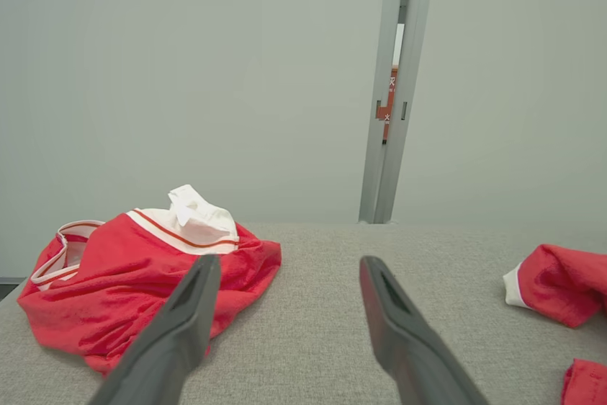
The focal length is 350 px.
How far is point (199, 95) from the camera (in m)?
0.680
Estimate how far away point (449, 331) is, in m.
0.288
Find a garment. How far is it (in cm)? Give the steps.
Position in the image: (97, 253)
Edges: (28, 318), (258, 240)
Apparent span = √((258 − 28)² + (318 − 240)²) = 243 px
True span ≈ 20.4 cm
Depth = focal length × true span / apparent span = 350 × 20.4 / 243 = 29.4 cm
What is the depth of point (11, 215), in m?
0.797
